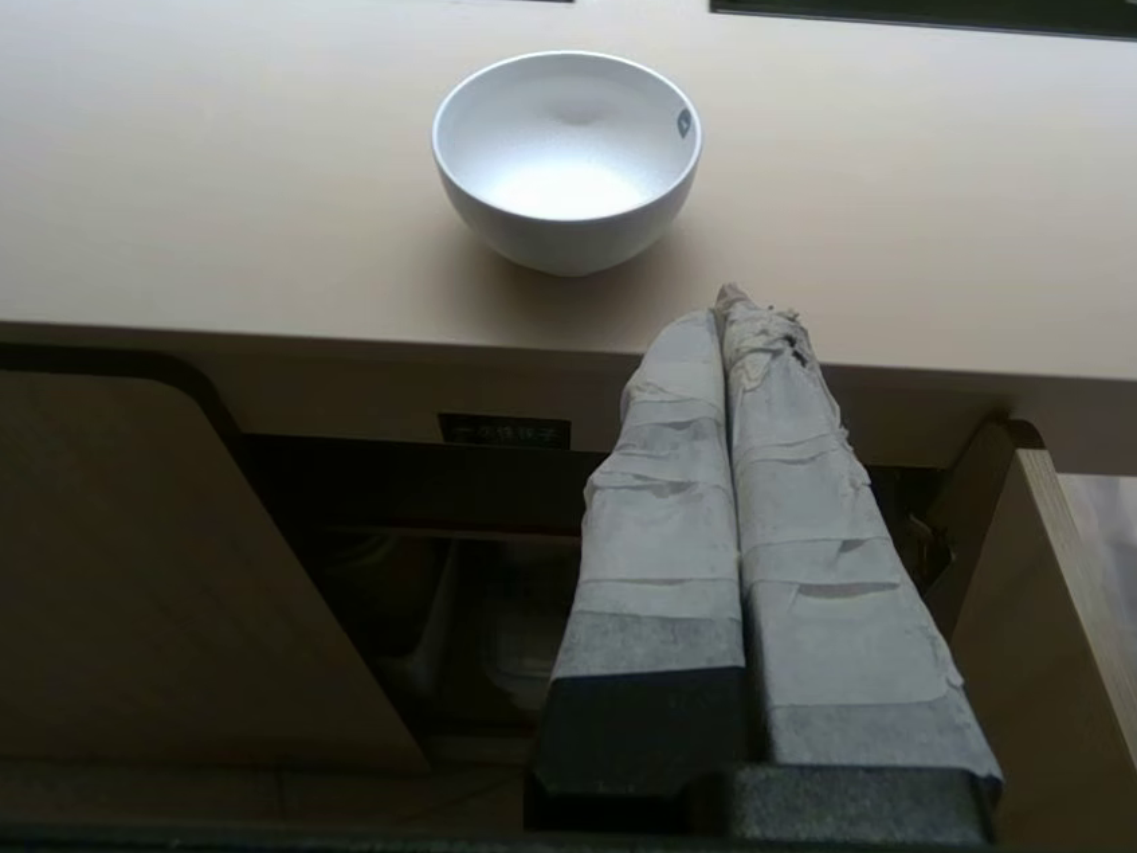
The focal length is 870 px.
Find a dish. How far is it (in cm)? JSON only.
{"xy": [565, 160], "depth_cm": 42.3}
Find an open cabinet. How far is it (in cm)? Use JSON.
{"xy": [379, 523], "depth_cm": 82.4}
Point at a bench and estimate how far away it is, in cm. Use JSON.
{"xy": [192, 160], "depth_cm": 43.6}
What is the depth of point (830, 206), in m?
0.45
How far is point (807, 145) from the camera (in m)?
0.47
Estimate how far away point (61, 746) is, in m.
1.12
